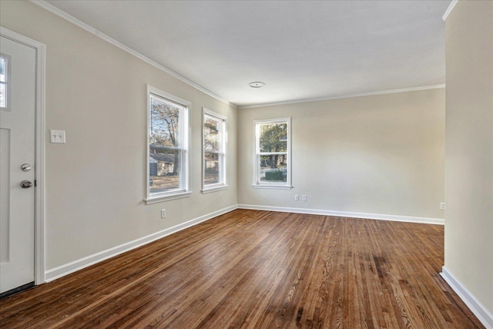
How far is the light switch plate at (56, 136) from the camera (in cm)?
234.8
